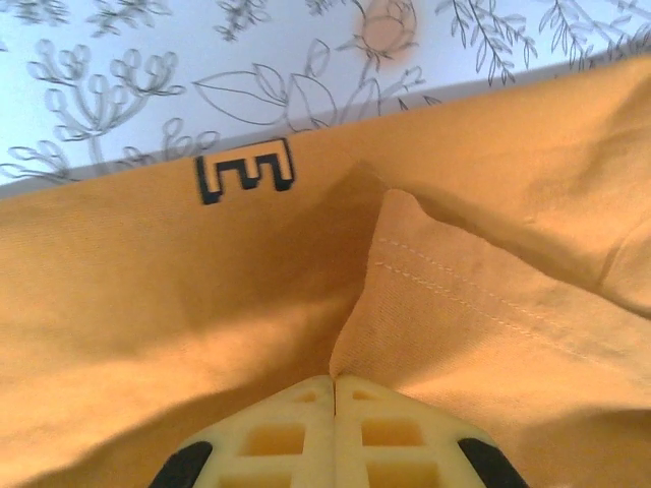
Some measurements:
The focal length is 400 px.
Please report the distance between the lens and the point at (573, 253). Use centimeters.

I'd say 14.1 centimeters.

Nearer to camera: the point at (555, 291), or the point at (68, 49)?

Should be the point at (68, 49).

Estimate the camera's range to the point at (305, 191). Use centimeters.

It's about 11.3 centimeters away.

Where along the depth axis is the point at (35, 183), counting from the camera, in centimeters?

Looks like 10.4 centimeters.

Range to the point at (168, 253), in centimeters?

Around 10.8 centimeters.

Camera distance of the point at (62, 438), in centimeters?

Estimated at 11.2 centimeters.

